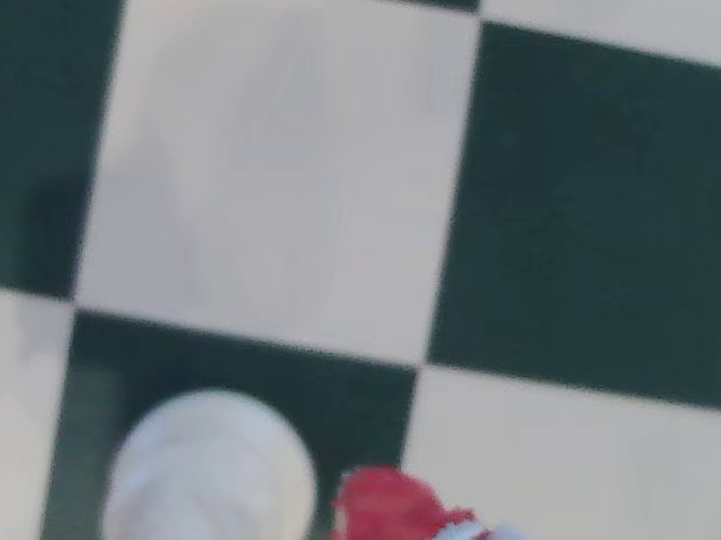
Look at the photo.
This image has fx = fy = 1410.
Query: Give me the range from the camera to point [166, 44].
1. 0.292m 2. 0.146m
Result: 2
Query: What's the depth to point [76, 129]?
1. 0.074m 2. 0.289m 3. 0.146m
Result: 3
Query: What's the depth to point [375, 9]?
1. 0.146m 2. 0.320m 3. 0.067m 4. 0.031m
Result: 1
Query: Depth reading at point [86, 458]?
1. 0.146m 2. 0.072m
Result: 1
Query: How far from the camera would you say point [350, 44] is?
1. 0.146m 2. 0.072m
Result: 1
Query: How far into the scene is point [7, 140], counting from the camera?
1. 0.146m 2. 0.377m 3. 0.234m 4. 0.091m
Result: 1
